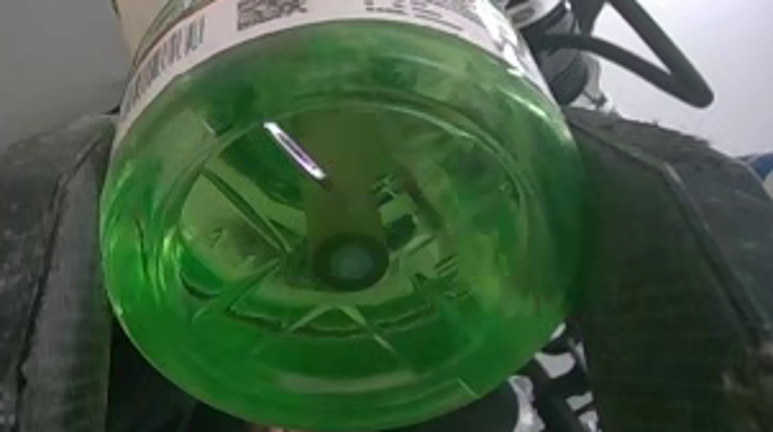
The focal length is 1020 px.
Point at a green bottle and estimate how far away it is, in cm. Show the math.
Location: (341, 210)
Opposite edges: (106, 184), (579, 184)
Apparent span = 579 − 106 = 473 px
Real span ≈ 4.0 cm
Distance from the camera = focal length × real span ÷ apparent span = 1020 × 4.0 ÷ 473 = 8.6 cm
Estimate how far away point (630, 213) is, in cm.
8.0
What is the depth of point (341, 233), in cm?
9.1
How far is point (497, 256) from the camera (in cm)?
8.9
